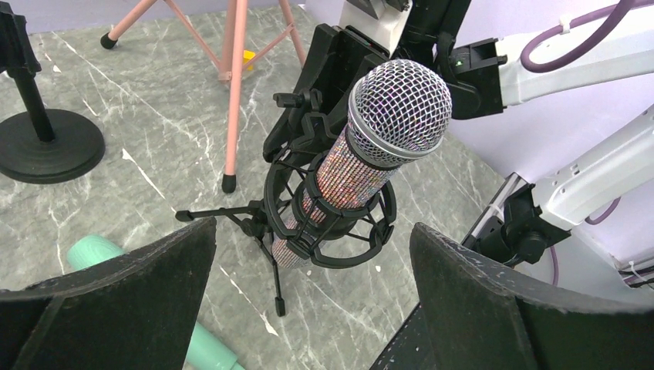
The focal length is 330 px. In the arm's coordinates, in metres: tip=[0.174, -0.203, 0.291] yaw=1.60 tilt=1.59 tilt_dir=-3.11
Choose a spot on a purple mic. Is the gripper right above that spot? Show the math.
Purple mic: at (400, 100)
Going straight down, the gripper lands at: (232, 358)
Gap right in the image ~ 0.025 m
Gap up in the image ~ 0.044 m
Image right, in the arm's axes = (cos(yaw), sin(yaw)) = (cos(1.60), sin(1.60)) = (-0.029, 1.000)
Image up, in the arm's axes = (-sin(yaw), cos(yaw)) = (-1.000, -0.029)
Move = gap right * image right + gap up * image up = 0.025 * (-0.029, 1.000) + 0.044 * (-1.000, -0.029) = (-0.045, 0.024) m
Target = tip + move = (0.174, -0.203) + (-0.045, 0.024) = (0.129, -0.179) m
Length of the move = sqrt((-0.045)**2 + 0.024**2) = 0.051 m
Lined up (within 0.02 m)? 0.051 >= 0.02, so no
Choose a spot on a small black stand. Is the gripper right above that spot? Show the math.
Small black stand: at (48, 157)
Going straight down, the gripper lands at: (232, 358)
Gap right in the image ~ -0.256 m
Gap up in the image ~ 0.200 m
Image right, in the arm's axes = (cos(yaw), sin(yaw)) = (cos(1.60), sin(1.60)) = (-0.029, 1.000)
Image up, in the arm's axes = (-sin(yaw), cos(yaw)) = (-1.000, -0.029)
Move = gap right * image right + gap up * image up = -0.256 * (-0.029, 1.000) + 0.200 * (-1.000, -0.029) = (-0.193, -0.262) m
Target = tip + move = (0.174, -0.203) + (-0.193, -0.262) = (-0.019, -0.465) m
Length of the move = sqrt((-0.193)**2 + (-0.262)**2) = 0.325 m
Lined up (within 0.02 m)? 0.325 >= 0.02, so no
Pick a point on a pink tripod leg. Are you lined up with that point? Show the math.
Pink tripod leg: at (241, 40)
Going straight down, the gripper lands at: (232, 358)
Gap right in the image ~ -0.072 m, ignoring height (the point only appears right of the landing spot because of the viewpoint)
Gap up in the image ~ 0.324 m
Image right, in the arm's axes = (cos(yaw), sin(yaw)) = (cos(1.60), sin(1.60)) = (-0.029, 1.000)
Image up, in the arm's axes = (-sin(yaw), cos(yaw)) = (-1.000, -0.029)
Move = gap right * image right + gap up * image up = -0.072 * (-0.029, 1.000) + 0.324 * (-1.000, -0.029) = (-0.322, -0.081) m
Target = tip + move = (0.174, -0.203) + (-0.322, -0.081) = (-0.148, -0.284) m
Length of the move = sqrt((-0.322)**2 + (-0.081)**2) = 0.332 m
Lined up (within 0.02 m)? 0.332 >= 0.02, so no
